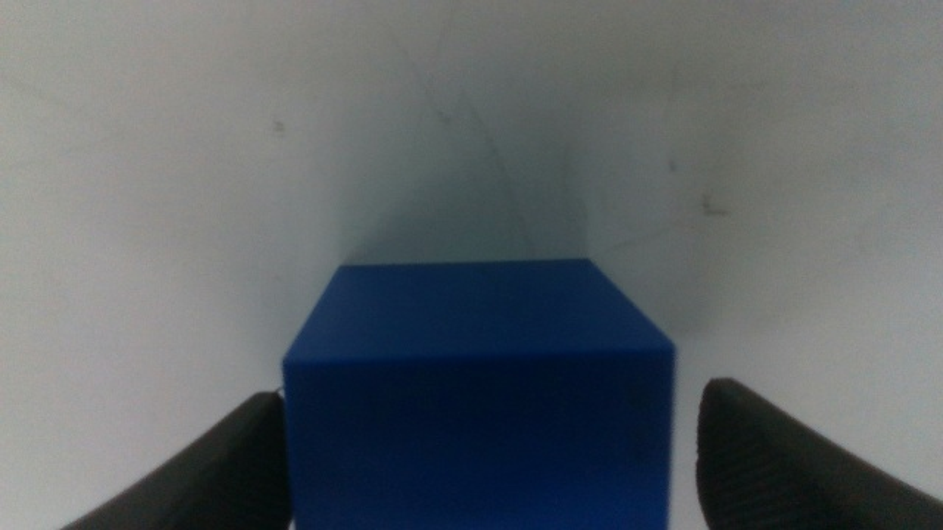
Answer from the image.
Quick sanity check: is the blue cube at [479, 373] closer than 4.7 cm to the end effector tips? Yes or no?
Yes
